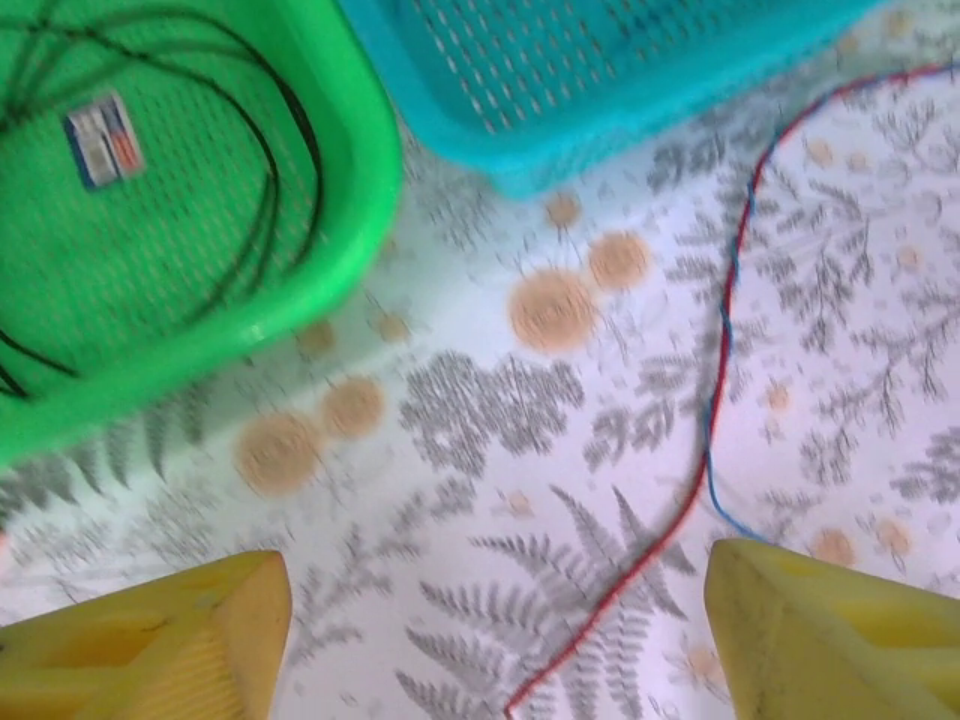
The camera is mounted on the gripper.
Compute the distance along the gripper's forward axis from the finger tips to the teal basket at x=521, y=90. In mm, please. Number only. 273
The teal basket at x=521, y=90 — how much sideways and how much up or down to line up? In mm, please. right 16, up 66
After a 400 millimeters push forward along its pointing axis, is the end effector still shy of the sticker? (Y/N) N.
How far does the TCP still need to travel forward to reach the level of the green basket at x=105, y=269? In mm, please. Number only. 220
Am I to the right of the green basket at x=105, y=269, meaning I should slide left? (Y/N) Y.
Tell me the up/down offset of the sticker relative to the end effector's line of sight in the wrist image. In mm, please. up 45
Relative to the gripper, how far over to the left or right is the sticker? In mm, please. left 212
